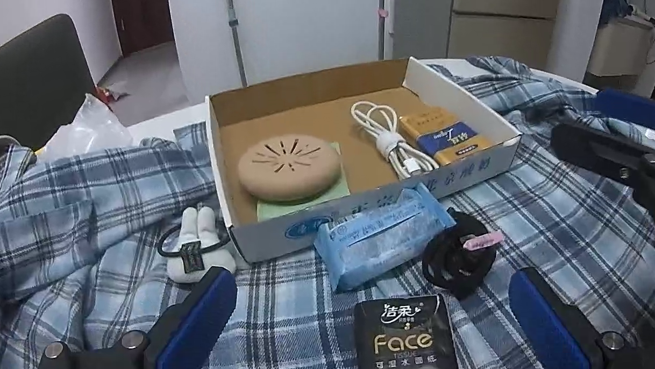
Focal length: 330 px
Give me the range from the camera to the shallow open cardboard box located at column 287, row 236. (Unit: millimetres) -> Roughly 199 mm
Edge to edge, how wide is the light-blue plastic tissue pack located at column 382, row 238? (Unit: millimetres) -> Roughly 36 mm
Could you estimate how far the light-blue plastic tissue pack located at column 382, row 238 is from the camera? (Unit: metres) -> Roughly 0.189 m
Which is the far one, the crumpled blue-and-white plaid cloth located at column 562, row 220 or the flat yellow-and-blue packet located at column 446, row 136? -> The flat yellow-and-blue packet
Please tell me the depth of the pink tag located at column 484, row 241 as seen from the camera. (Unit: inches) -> Roughly 7.1 in
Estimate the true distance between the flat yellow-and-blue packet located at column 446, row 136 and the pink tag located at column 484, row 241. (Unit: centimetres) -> Roughly 13.3 cm
